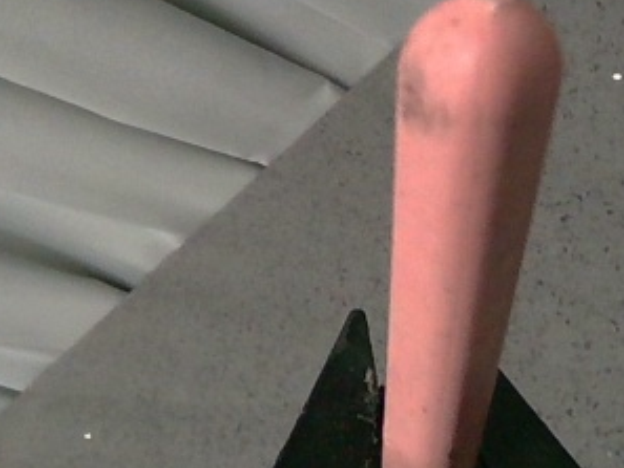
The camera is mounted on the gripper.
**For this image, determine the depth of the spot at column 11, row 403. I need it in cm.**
77.6 cm

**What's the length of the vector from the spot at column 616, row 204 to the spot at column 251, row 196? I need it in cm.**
27.1 cm

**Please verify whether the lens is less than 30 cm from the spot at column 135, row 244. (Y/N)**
N

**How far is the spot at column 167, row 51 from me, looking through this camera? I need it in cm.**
44.4 cm

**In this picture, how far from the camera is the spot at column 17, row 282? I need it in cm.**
63.8 cm

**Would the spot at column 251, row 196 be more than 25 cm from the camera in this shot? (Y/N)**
Y

